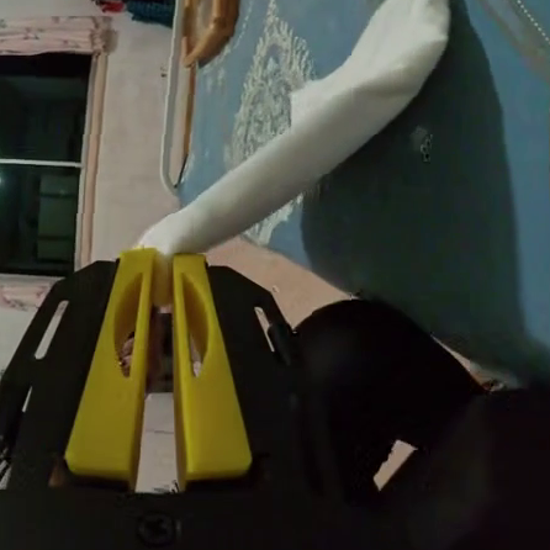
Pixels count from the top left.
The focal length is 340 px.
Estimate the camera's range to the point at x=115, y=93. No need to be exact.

3.8m.

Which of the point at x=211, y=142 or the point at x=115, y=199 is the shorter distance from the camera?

The point at x=211, y=142.

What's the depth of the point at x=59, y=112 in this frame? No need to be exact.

3.8m.

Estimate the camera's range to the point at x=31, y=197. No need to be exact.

3.9m.

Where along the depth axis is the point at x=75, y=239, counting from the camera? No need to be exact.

4.3m.

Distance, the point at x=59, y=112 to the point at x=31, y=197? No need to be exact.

1.3m.

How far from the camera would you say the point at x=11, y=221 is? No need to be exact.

3.8m.

